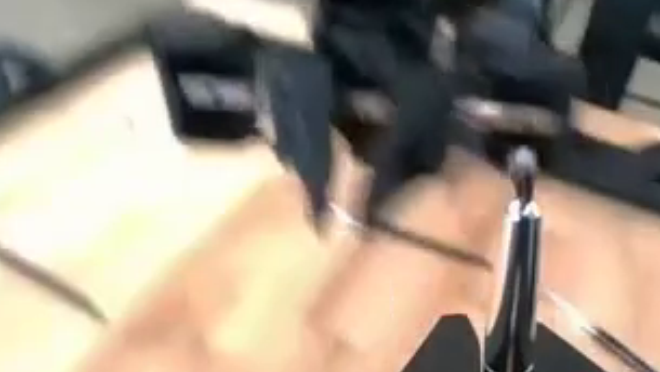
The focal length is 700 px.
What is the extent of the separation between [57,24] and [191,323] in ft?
7.897

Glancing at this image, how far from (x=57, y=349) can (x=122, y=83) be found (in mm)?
331

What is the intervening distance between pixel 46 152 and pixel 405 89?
40.7 centimetres

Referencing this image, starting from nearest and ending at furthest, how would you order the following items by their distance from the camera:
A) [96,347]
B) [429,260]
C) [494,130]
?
[494,130] < [96,347] < [429,260]

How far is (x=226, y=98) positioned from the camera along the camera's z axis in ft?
1.099

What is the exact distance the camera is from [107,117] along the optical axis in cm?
65.9

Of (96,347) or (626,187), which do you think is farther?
(626,187)

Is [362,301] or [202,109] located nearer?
[202,109]

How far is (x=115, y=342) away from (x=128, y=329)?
12mm

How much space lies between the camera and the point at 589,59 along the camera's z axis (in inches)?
36.13

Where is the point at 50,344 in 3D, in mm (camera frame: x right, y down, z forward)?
(-166, 97, 448)

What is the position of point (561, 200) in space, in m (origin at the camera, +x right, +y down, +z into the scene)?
(0.212, 0.013, 0.619)

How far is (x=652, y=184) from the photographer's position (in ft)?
2.032

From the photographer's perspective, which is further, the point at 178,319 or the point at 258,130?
the point at 178,319

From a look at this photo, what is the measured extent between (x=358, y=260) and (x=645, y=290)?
0.762ft

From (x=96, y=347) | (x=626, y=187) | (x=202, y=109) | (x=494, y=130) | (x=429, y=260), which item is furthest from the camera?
(x=626, y=187)

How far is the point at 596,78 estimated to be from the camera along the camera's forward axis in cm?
92.6

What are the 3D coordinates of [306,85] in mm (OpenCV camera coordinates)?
(-8, -40, 293)

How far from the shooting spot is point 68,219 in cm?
54.3

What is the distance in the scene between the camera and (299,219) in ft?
1.856

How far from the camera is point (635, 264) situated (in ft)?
1.811

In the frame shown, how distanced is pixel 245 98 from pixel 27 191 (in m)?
0.303

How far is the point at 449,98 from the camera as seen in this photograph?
0.298 metres
